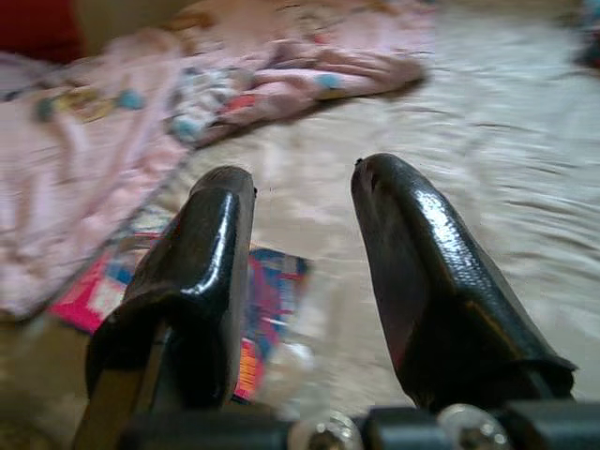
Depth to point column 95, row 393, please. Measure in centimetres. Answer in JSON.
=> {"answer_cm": 6.2}
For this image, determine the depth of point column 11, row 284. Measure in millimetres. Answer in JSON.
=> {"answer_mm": 348}
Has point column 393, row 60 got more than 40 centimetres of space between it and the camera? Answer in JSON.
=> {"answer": true}
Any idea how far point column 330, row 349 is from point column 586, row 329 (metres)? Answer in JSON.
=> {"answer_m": 0.241}
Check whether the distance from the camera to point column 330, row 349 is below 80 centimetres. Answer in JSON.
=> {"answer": true}
